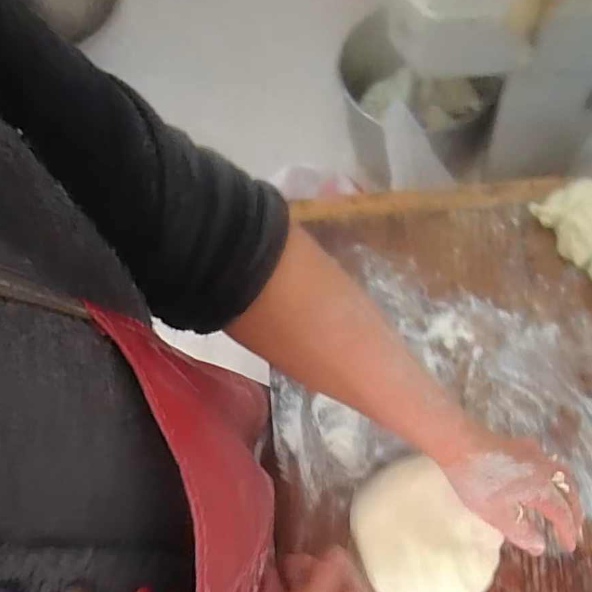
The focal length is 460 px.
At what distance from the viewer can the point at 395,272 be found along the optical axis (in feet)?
1.76

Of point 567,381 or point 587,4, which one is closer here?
point 567,381

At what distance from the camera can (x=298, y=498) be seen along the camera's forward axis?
1.508 feet

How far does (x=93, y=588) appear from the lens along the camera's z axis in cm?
16.8

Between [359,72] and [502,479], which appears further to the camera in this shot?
[359,72]

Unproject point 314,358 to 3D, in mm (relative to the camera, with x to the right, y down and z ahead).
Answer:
(14, 43, 298)

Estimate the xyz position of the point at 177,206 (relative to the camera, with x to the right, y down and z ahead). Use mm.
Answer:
(-50, -37, 233)

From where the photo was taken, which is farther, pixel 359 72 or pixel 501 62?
pixel 359 72

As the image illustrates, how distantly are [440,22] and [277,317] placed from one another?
820 mm

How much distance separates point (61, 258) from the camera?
7.79 inches

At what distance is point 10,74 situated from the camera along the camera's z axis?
196mm

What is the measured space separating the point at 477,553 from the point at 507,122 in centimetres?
98.1

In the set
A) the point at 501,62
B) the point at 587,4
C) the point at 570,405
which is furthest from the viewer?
the point at 501,62

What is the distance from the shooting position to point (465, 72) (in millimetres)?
973

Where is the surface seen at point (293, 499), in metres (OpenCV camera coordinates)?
(-0.001, 0.215, 0.460)

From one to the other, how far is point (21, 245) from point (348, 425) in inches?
14.42

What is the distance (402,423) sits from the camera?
0.30 meters

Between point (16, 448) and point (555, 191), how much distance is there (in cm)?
57.2

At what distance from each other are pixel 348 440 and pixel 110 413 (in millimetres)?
336

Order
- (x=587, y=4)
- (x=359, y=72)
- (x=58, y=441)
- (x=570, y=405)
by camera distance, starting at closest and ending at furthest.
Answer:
(x=58, y=441), (x=570, y=405), (x=587, y=4), (x=359, y=72)

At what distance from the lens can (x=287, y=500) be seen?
0.46m

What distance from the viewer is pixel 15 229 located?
0.18m

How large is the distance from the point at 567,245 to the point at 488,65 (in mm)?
580
